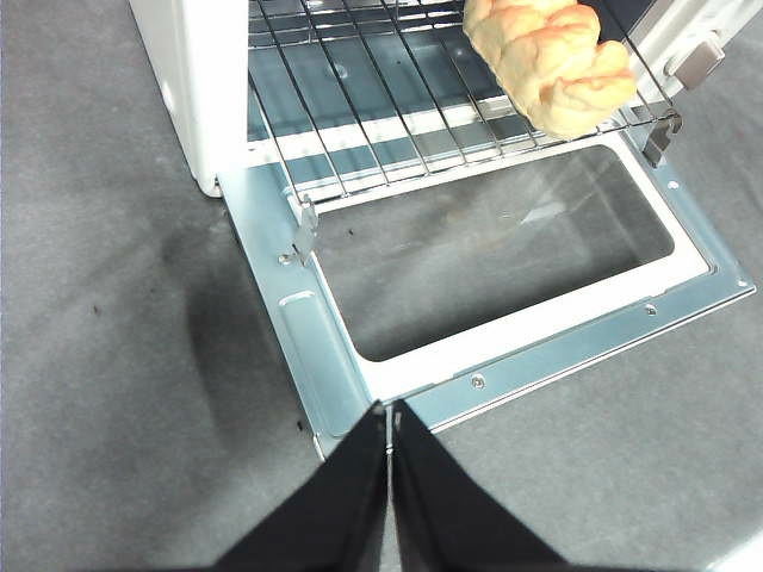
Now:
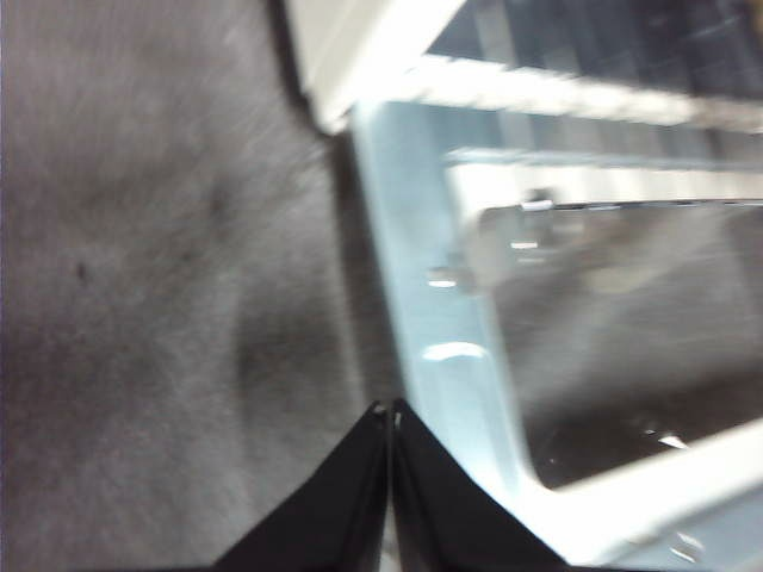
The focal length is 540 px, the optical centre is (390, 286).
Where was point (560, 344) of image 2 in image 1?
[415, 290]
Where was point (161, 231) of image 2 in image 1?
[136, 279]
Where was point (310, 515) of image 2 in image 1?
on the gripper
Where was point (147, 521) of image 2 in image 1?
[153, 430]
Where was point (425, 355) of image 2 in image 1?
[279, 303]
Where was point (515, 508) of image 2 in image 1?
[349, 375]
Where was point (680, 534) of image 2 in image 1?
[474, 376]
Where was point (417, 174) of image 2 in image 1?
[264, 207]
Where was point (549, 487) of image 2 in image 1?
[374, 362]
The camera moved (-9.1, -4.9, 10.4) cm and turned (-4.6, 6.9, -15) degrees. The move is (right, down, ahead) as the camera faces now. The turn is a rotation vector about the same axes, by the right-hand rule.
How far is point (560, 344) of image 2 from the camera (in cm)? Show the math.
Same point in image 1: (415, 290)
Lens distortion: small
Corrected for the turn = (415, 290) rotated by (4.6, -6.9, 15) degrees = (354, 245)
Shift in x = 354 - 560 = -206 px
Pixels from centre = 354 - 390 = -36 px
Depth = (focal length × move right - pixels from centre × move ahead) / shift = (540 × (-9.1) - (-36) × 10.4) / (-206) = (-4914 - (-374.4)) / (-206) = -4539.6 / (-206) = 22.0 cm
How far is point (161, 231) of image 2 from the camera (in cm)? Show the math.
Same point in image 1: (136, 279)
Lens distortion: small
Corrected for the turn = (136, 279) rotated by (4.6, -6.9, 15) degrees = (67, 154)
Shift in x = 67 - 161 = -94 px
Pixels from centre = 67 - 390 = -323 px
Depth = (focal length × move right - pixels from centre × move ahead) / shift = (540 × (-9.1) - (-323) × 10.4) / (-94) = (-4914 - (-3359.2)) / (-94) = -1554.8 / (-94) = 16.5 cm
